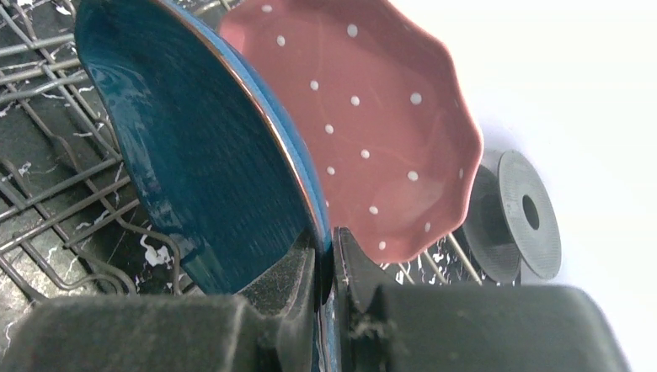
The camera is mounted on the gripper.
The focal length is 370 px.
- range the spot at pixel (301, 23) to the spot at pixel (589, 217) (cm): 63.1
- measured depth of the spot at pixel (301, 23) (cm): 21.2
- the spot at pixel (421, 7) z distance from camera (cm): 45.9
